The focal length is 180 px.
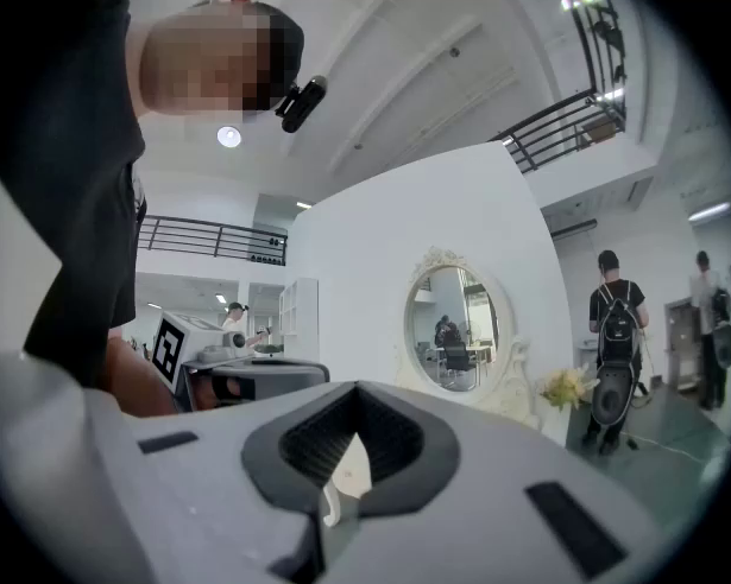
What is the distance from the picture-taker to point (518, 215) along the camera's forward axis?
0.553 metres

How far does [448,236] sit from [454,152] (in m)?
0.526

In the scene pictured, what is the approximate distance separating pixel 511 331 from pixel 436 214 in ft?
2.172

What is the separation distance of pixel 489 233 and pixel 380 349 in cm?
87.5

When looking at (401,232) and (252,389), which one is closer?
(252,389)

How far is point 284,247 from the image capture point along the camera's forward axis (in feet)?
13.409

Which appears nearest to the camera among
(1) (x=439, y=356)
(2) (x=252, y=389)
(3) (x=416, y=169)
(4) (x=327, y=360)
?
(2) (x=252, y=389)

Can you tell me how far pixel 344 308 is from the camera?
154.8 centimetres

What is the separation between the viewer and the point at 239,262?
11.053 ft

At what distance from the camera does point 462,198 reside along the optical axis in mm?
749

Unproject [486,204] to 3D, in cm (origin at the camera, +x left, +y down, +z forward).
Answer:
(-52.8, -38.4, 65.7)

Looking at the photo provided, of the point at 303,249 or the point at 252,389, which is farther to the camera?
the point at 303,249

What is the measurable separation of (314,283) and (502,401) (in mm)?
2068

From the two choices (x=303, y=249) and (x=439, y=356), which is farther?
(x=303, y=249)

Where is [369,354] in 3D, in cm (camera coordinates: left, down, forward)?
(-2.5, 43.2, 120.1)

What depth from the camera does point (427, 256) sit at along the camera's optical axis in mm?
843

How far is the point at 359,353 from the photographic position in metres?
1.296

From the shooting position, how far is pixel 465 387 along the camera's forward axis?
0.660 metres

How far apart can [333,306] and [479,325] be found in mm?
1323

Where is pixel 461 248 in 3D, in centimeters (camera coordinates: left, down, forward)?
(-43.0, -19.5, 73.8)

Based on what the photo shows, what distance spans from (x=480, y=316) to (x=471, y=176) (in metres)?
0.670

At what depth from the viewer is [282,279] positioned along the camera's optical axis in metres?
3.683

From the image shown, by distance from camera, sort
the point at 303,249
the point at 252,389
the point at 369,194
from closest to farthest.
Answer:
the point at 252,389
the point at 369,194
the point at 303,249
